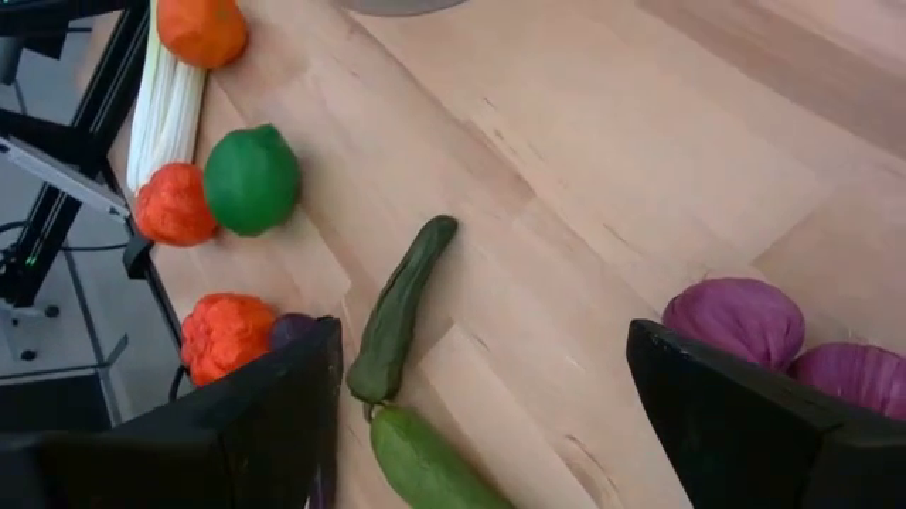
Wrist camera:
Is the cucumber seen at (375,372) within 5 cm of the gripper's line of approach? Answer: Nope
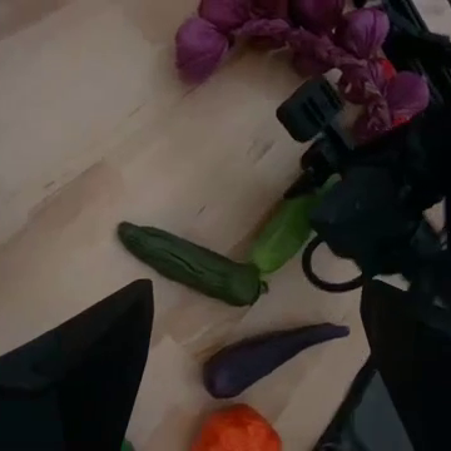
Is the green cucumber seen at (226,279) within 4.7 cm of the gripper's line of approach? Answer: Nope
